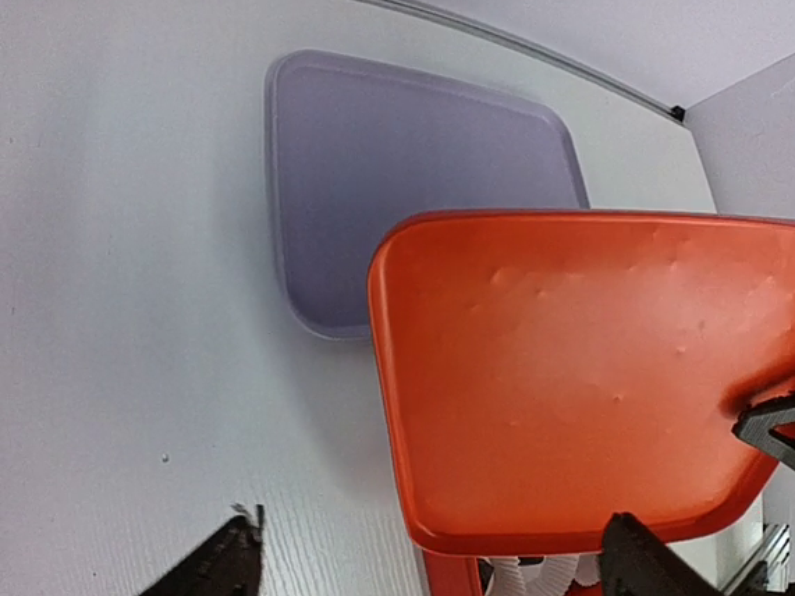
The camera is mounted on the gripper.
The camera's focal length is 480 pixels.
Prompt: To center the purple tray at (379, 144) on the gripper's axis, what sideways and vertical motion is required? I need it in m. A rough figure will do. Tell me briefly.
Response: Move the gripper 0.04 m left and 0.05 m up.

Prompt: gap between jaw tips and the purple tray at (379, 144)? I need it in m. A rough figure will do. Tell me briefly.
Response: The purple tray is 0.31 m away.

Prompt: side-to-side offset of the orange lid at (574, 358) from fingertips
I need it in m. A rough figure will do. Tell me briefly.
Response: Just about 0.05 m right.

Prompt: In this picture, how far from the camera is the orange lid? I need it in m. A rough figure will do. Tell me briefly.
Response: Around 0.16 m.

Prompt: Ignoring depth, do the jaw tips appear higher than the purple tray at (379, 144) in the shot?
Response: No.

